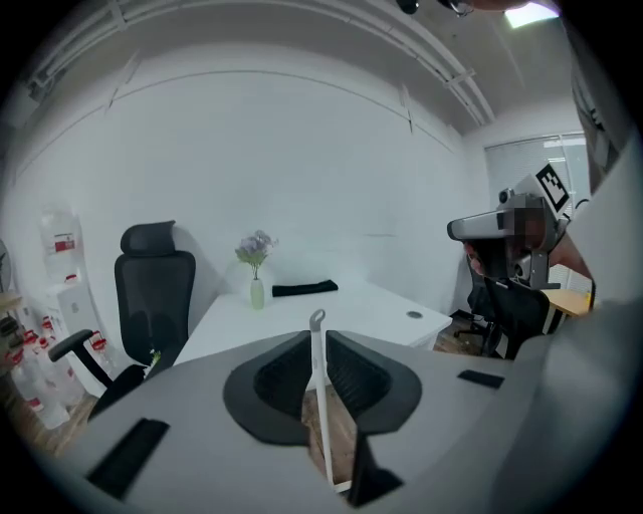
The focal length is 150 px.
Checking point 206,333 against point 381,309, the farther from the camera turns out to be point 381,309.
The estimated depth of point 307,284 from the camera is 0.878 m.
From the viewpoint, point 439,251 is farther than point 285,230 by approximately 0.532 m.
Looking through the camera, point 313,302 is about 0.687 m away.
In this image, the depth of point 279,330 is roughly 0.460 m.
